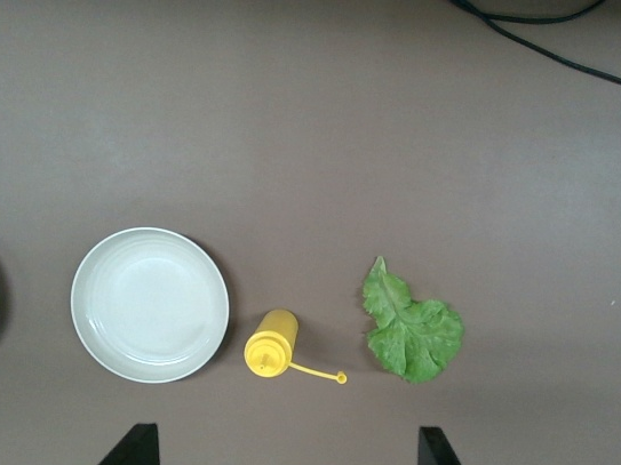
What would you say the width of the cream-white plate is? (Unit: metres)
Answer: 0.197 meters.
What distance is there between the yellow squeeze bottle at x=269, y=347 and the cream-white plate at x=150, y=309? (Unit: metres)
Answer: 0.229 meters.
